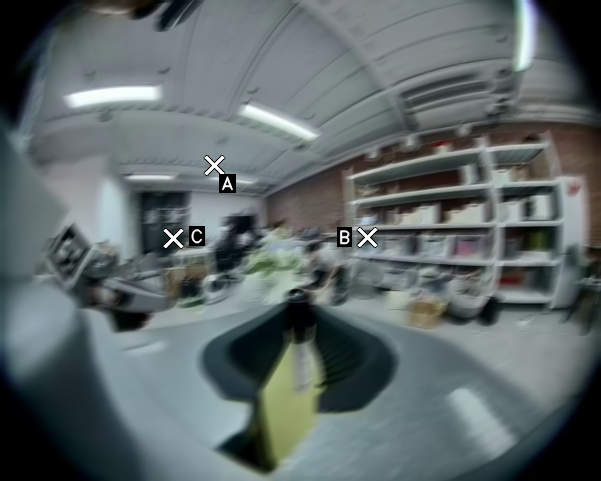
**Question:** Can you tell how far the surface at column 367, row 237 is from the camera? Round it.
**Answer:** Approximately 2.0 meters.

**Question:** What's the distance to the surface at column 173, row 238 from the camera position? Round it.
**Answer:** About 3.6 meters.

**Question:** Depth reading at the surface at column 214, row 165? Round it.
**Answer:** Around 3.2 meters.

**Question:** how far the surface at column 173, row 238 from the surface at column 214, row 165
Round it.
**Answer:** Just about 2.7 meters.

